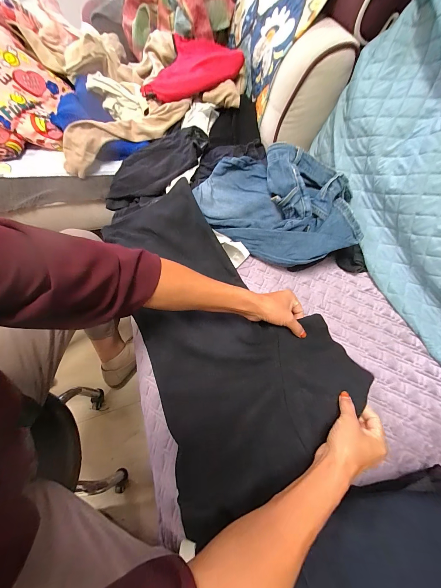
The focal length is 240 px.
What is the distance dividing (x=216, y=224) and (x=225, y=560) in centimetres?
52.3

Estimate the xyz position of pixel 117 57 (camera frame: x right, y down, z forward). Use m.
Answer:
(-0.371, -0.851, 0.839)

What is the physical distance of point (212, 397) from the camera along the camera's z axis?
1.418 ft

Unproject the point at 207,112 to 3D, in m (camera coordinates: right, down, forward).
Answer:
(-0.043, -0.577, 0.745)

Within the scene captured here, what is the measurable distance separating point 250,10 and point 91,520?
4.446 ft

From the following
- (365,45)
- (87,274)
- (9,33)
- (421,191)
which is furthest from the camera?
(9,33)

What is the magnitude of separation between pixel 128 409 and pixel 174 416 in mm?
449

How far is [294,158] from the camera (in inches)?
19.91

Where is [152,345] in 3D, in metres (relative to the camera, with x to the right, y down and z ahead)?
(-0.132, 0.099, 0.467)

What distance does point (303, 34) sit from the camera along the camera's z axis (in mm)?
569

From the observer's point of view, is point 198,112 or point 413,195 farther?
point 198,112

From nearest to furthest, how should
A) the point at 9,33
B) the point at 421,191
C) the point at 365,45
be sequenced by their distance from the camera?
the point at 421,191, the point at 365,45, the point at 9,33

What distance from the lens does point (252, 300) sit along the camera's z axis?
40.5 cm

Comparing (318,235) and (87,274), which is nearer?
(87,274)

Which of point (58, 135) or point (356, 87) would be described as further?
point (58, 135)

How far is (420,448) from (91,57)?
136.4 cm

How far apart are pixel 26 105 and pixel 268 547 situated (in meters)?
1.113

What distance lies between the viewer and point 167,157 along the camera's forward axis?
665 millimetres

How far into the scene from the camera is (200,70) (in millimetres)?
711

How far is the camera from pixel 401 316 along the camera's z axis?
521mm

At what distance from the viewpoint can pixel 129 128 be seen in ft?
2.425

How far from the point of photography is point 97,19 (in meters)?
1.037

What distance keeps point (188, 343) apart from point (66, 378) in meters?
0.631
